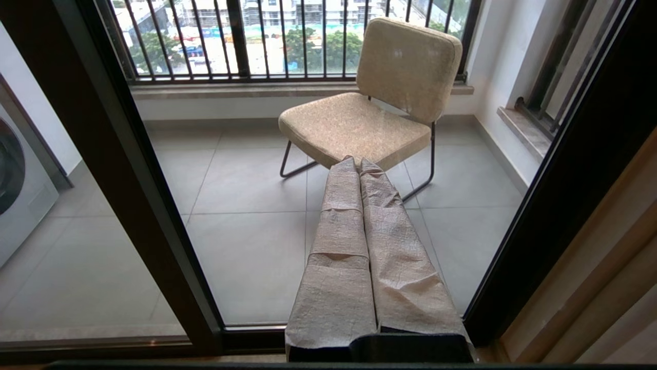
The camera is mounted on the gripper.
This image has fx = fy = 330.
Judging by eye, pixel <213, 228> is 5.3 feet from the camera.
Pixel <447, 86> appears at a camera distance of 4.8 feet.
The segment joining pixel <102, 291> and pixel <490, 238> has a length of 5.6 feet.
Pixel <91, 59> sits 1.6 feet from the camera.
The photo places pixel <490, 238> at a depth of 5.1 feet.
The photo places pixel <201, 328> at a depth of 3.4 feet.
